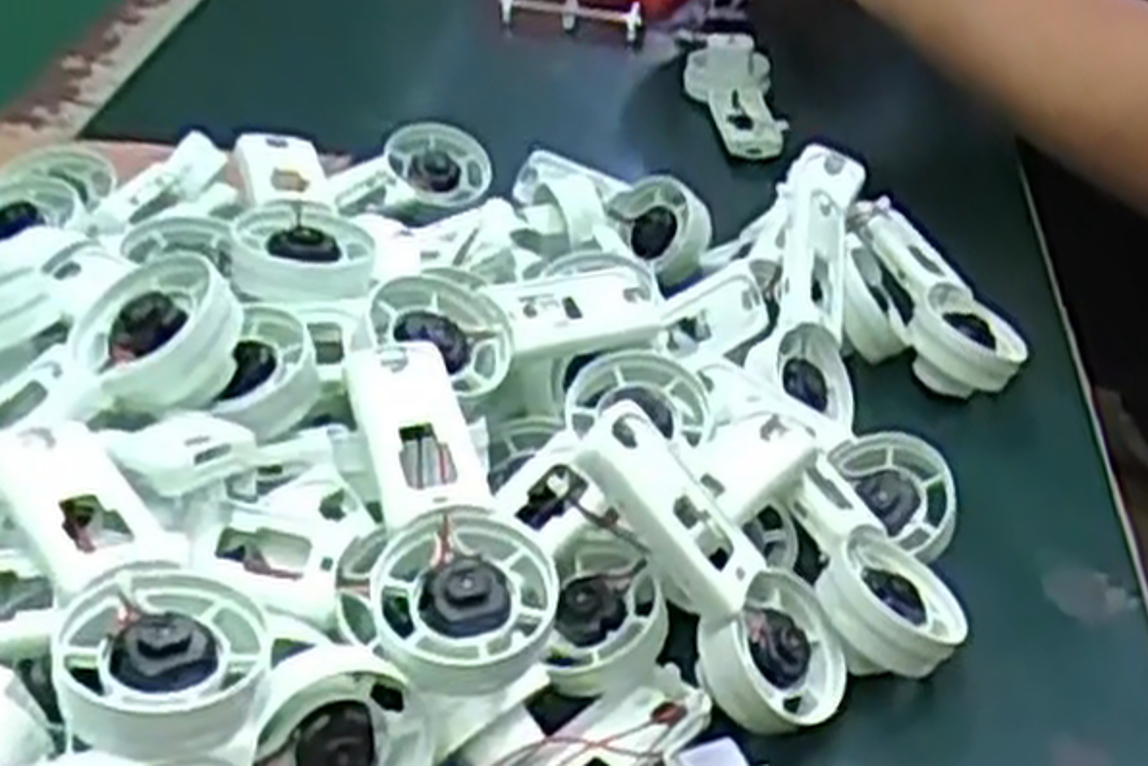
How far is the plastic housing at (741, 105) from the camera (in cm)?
67.3
